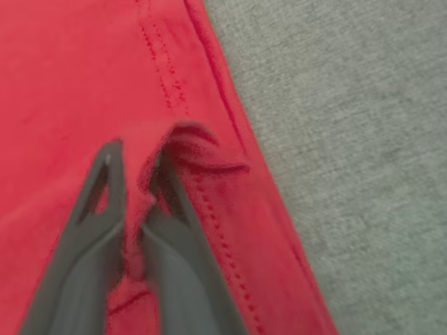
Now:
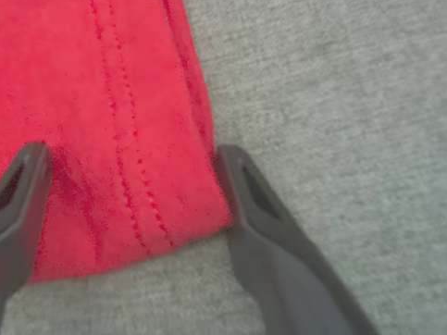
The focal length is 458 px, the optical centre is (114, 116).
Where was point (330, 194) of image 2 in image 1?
[422, 300]
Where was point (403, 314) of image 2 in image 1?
out of view
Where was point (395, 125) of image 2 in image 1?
out of view
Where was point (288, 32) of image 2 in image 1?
[355, 145]
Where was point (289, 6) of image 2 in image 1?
[351, 120]
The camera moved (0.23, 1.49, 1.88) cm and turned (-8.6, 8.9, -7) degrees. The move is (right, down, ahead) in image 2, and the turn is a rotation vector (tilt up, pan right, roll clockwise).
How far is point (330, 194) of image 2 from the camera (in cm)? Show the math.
In image 1: (422, 300)
Lens distortion: too large to triangulate
Estimated depth ≈ 9.0 cm
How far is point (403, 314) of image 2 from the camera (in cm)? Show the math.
In image 1: out of view, so can't triangulate
Estimated depth ≈ 8.0 cm
